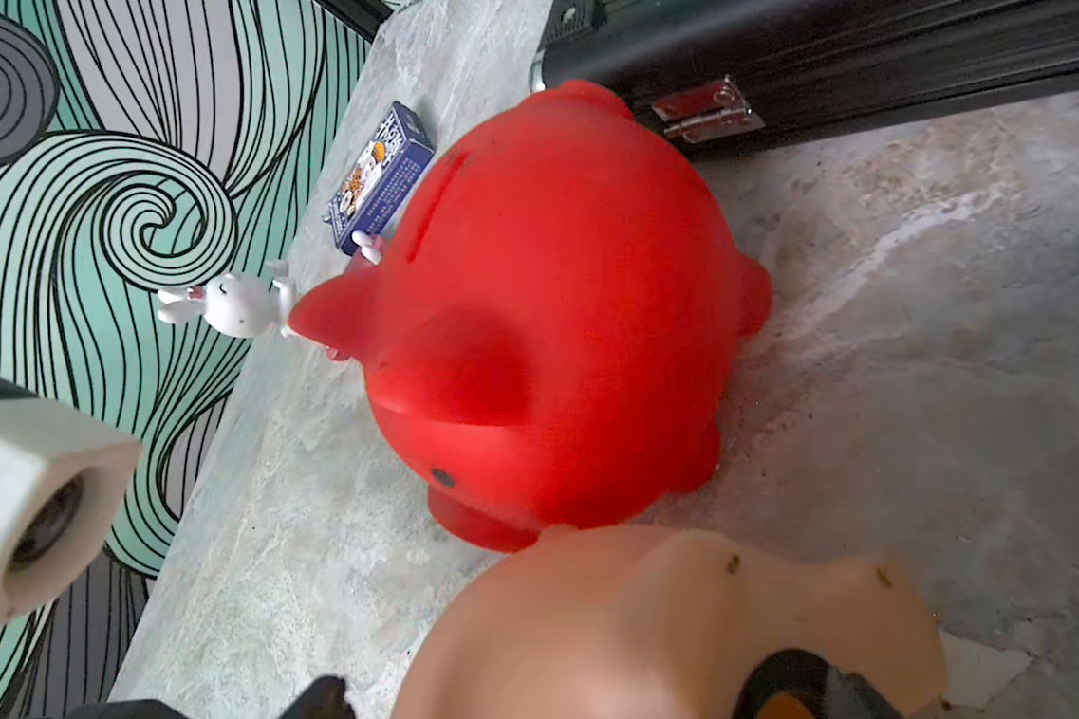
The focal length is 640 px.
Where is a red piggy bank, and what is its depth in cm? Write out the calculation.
Pixel: (549, 315)
Edges: (396, 450), (718, 208)
Size in pixels = √((718 - 396)² + (450 - 208)²) = 403 px
Actual size ≈ 10.3 cm
Depth = focal length × actual size / size in pixels = 640 × 10.3 / 403 = 16.4 cm
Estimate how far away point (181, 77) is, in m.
0.56
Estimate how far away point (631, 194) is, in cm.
15.5
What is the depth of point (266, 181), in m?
0.62
